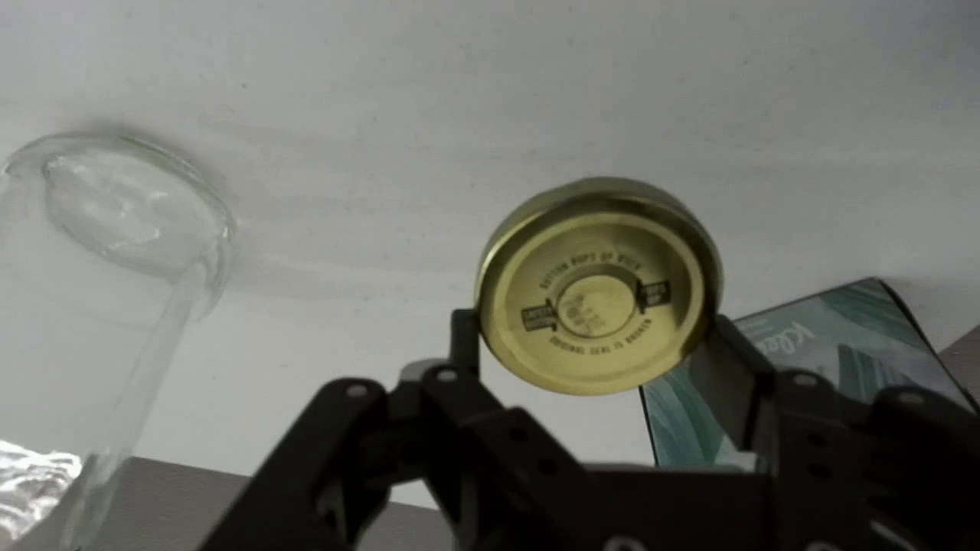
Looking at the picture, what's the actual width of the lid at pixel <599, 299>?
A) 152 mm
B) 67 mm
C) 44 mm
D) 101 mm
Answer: B
